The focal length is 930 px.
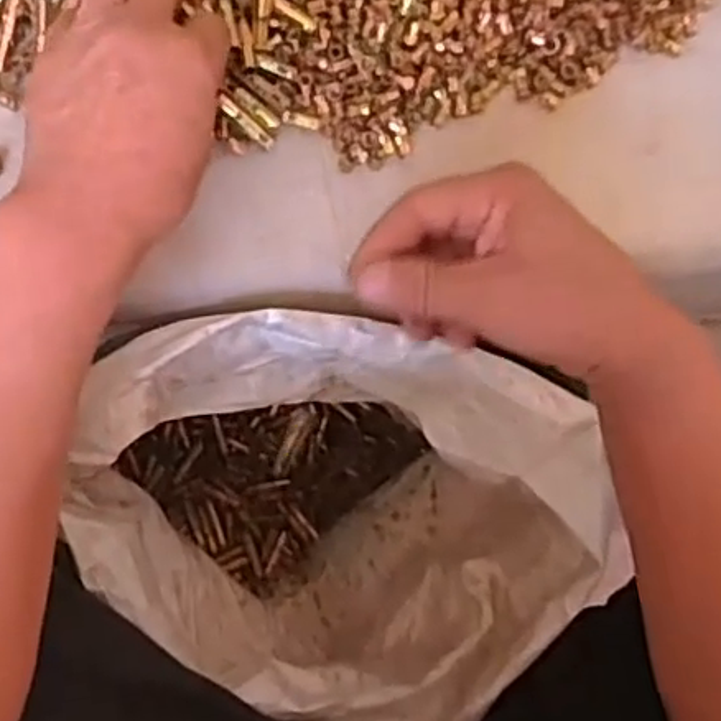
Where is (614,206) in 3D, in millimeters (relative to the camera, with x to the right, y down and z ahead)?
(139, -86, 547)

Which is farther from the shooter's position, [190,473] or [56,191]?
[190,473]

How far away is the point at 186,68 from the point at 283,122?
11.3 cm

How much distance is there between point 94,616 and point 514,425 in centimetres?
24.2

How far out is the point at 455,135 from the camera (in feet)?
1.74

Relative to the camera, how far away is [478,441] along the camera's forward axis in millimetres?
534

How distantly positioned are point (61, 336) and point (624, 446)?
256mm

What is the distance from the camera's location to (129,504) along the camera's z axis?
1.737 feet

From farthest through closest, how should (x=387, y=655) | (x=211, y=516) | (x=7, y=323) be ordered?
1. (x=211, y=516)
2. (x=387, y=655)
3. (x=7, y=323)

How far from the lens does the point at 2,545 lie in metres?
0.33

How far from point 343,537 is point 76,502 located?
35.2 centimetres

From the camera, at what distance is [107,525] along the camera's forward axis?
0.48 m

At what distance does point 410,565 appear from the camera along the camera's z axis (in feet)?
2.37

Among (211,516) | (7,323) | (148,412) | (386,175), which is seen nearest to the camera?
(7,323)

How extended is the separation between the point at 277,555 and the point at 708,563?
0.45 meters

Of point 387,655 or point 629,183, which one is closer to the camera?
point 629,183

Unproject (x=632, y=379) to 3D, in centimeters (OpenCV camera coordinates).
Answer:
(11.5, 0.8, 42.3)

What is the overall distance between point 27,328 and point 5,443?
0.147 feet

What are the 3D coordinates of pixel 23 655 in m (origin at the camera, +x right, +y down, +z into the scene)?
(-0.133, 0.117, 0.351)

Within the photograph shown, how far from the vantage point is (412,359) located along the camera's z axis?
534 millimetres

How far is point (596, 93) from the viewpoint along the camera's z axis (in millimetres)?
548

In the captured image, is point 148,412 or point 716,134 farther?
point 716,134

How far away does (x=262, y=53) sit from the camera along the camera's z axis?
0.49 meters
